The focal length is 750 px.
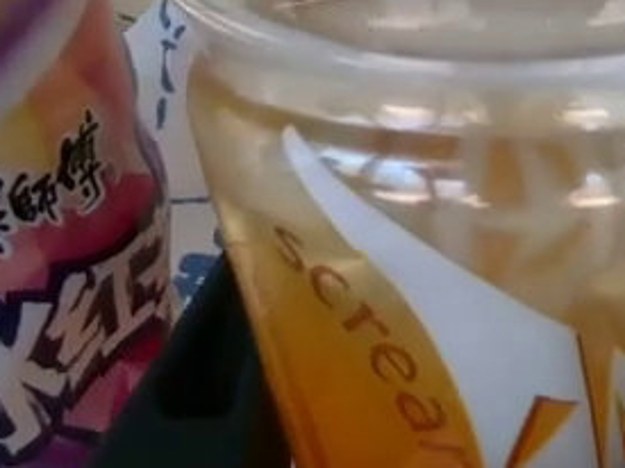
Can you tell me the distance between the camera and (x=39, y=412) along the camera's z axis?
0.115 metres

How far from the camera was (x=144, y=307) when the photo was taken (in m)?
0.124

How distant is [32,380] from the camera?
0.112 metres

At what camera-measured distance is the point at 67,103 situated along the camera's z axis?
0.334ft

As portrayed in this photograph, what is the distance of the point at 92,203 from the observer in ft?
0.356

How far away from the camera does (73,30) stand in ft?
0.332

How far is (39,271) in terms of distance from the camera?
0.105 m
